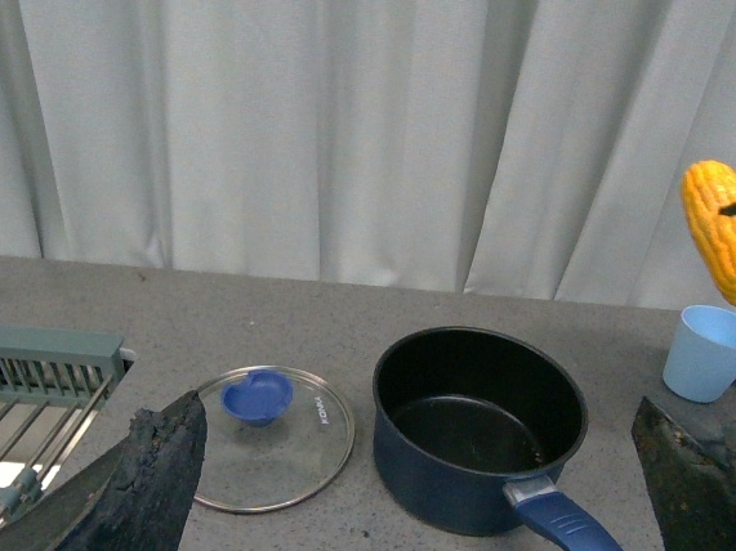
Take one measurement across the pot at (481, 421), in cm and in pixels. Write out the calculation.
True size: about 13.5 cm
Opposite edges: (503, 532), (575, 385)
Size in the image = sqrt((575 - 503)^2 + (532 - 385)^2) = 164 px
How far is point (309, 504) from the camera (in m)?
0.42
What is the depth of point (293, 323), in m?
0.63
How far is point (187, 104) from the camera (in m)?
0.60
